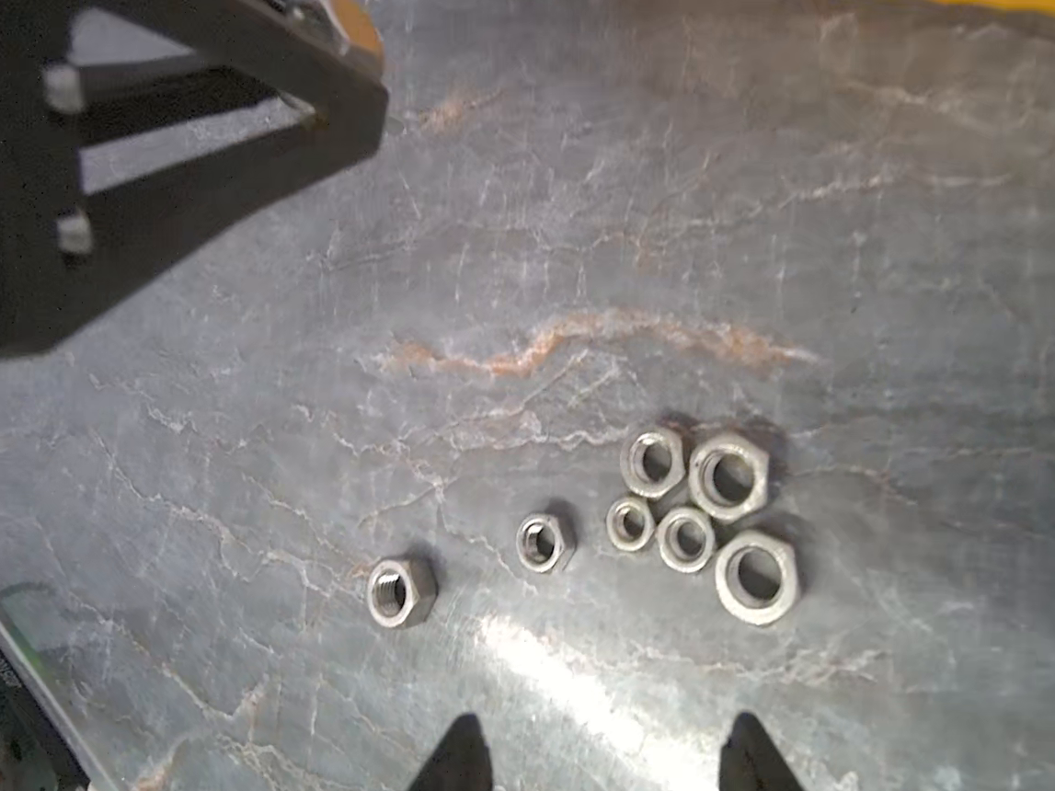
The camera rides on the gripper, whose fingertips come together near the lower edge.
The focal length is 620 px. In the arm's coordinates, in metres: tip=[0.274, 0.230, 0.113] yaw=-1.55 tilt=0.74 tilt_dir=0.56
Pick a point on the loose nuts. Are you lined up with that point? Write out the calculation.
Loose nuts: pixel (711, 498)
Going straight down, the gripper lands at: (743, 636)
Error right in the picture ≈ -0.007 m
Error up in the picture ≈ 0.038 m
Picture right, in the arm's axes = (cos(yaw), sin(yaw)) = (cos(-1.55), sin(-1.55)) = (0.021, -1.000)
Picture up, in the arm's axes = (-sin(yaw), cos(yaw)) = (1.000, 0.021)
Move = error right · picture right + error up · picture up = -0.007 · (0.021, -1.000) + 0.038 · (1.000, 0.021) = (0.038, 0.008) m
Goal = tip + move = (0.274, 0.230) + (0.038, 0.008) = (0.312, 0.238) m
Distance to move = √(0.038² + 0.008²) = 0.039 m
Lined up (within 0.02 m)? 0.039 ≥ 0.02, so no
